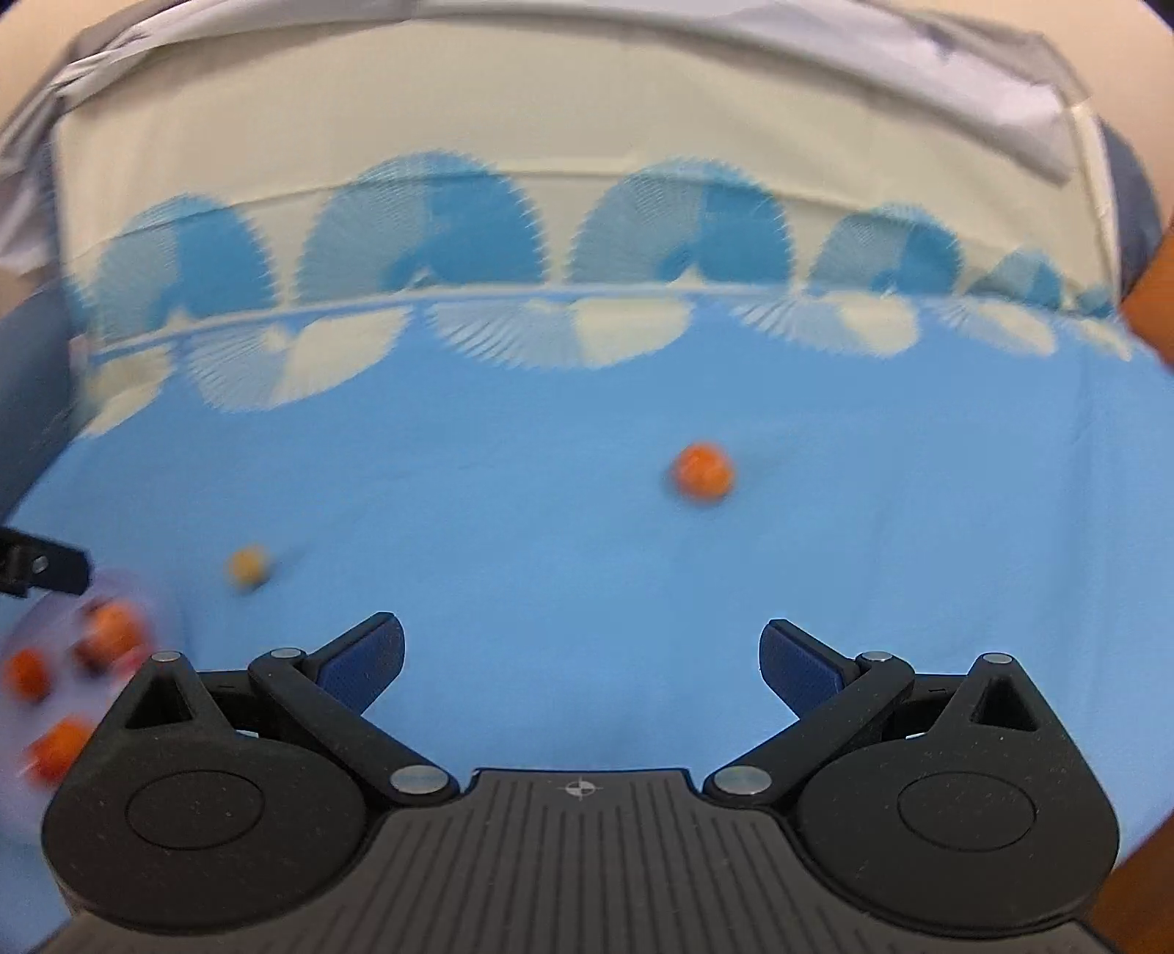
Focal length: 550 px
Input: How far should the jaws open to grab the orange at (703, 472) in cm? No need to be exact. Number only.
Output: 4
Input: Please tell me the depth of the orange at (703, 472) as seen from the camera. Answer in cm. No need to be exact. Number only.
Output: 34
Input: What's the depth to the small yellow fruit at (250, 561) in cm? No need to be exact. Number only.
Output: 29
